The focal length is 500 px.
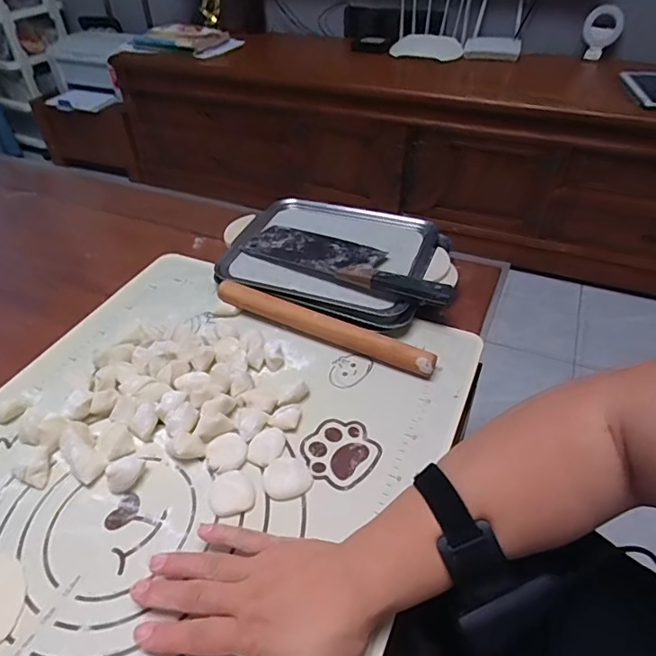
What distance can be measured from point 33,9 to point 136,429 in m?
2.42

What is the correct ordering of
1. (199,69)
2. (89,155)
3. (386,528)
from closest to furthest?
(386,528), (199,69), (89,155)

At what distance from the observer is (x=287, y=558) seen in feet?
1.14

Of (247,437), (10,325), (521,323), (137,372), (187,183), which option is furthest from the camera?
(187,183)

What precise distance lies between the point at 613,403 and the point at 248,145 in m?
1.65

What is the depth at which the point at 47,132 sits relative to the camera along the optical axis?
2.13 m

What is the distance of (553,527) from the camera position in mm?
303

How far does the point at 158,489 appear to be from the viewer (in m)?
0.44

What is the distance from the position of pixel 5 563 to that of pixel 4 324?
323 millimetres

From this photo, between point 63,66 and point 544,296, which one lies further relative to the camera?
point 63,66

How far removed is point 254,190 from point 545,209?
1.02 meters

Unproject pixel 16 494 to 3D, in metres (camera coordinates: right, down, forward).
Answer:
(-0.273, 0.146, 0.441)

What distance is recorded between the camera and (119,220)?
2.596 ft

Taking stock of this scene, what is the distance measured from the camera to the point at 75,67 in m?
2.02

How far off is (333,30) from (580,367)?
1.52m

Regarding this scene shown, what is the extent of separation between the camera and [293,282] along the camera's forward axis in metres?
0.62

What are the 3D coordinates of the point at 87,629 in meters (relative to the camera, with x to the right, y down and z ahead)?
(-0.171, 0.214, 0.357)

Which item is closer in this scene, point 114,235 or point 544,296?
point 114,235

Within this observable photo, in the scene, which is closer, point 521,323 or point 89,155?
point 521,323

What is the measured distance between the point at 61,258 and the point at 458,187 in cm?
114.1

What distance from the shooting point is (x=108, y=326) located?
0.61 meters

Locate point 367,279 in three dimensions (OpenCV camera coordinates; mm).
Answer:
(46, -57, 587)

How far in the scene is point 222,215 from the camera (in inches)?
31.15
